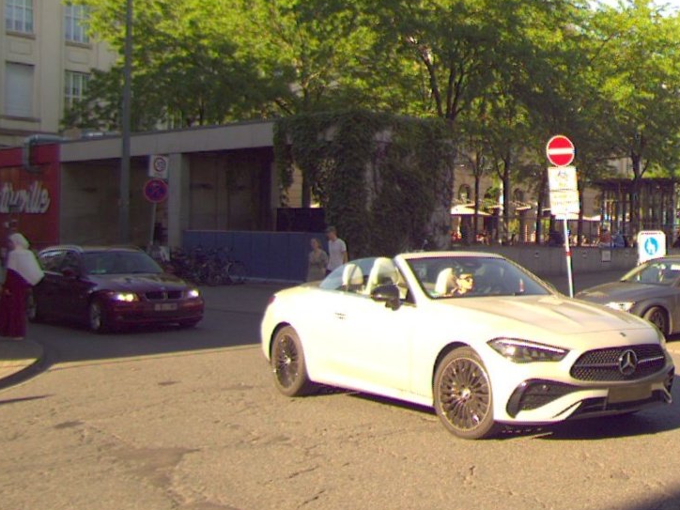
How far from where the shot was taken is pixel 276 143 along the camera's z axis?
29512 millimetres

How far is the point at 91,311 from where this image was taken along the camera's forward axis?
16913 mm

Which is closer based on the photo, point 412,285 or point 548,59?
point 412,285

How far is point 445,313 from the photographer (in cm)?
717

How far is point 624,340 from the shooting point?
22.2 ft

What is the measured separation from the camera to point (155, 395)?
9.66m

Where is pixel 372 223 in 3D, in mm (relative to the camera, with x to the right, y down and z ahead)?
(998, -882, 27374)

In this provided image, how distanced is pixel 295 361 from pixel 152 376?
2639mm

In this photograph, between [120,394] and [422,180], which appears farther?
[422,180]

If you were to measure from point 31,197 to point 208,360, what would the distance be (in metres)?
32.9

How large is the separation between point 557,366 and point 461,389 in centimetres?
86

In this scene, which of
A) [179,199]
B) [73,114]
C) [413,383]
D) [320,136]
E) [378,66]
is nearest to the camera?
[413,383]

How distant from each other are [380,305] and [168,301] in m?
9.55

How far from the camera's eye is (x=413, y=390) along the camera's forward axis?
7453 mm

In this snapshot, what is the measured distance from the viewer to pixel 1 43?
60.9m

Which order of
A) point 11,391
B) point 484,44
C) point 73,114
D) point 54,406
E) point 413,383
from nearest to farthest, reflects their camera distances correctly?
1. point 413,383
2. point 54,406
3. point 11,391
4. point 484,44
5. point 73,114

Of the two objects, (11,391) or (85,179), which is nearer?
(11,391)

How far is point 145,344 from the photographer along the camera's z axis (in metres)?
14.4

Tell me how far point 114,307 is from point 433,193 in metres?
14.2

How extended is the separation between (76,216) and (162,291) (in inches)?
1019

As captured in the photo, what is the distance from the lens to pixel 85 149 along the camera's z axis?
129 feet

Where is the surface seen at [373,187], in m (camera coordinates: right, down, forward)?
(1.03, -1.91, 27.55)

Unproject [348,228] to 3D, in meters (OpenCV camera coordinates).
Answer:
(0.32, -0.73, 26.96)
